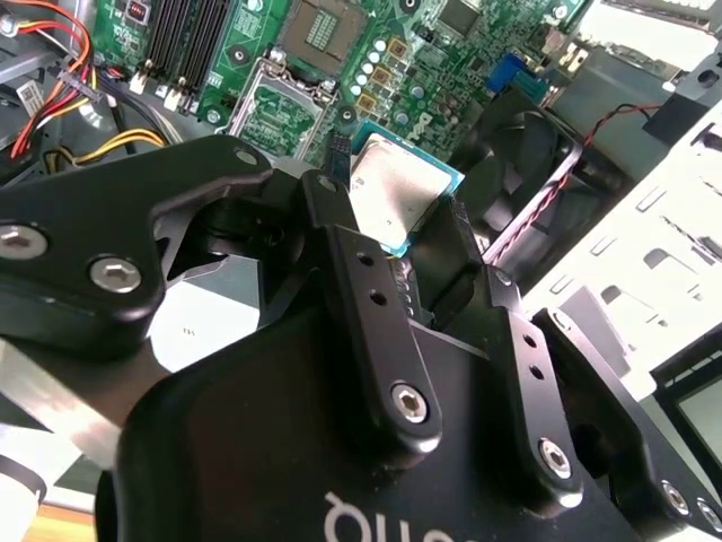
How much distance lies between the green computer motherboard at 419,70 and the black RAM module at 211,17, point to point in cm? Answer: 12.6 centimeters.
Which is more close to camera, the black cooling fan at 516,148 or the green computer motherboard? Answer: The black cooling fan.
